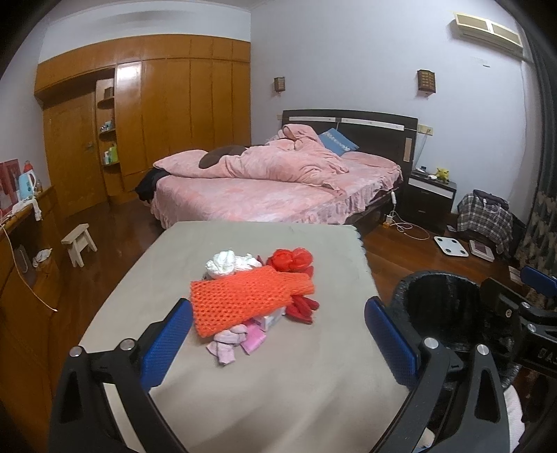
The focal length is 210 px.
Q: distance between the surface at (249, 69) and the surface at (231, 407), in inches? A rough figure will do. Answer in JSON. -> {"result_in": 165}
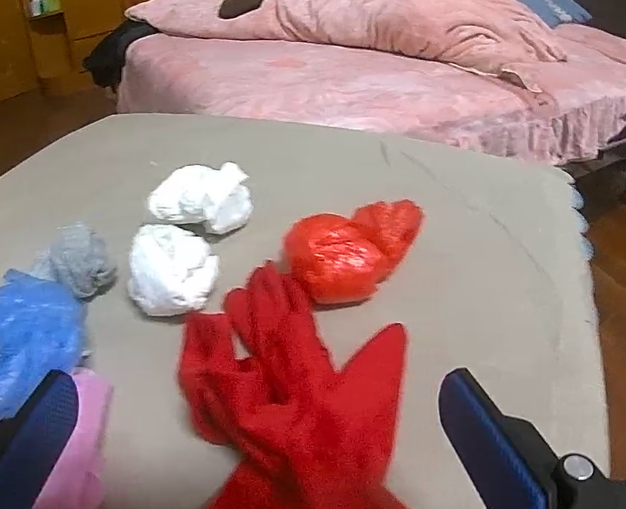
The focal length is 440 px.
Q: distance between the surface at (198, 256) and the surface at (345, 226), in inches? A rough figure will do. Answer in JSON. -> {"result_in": 3}
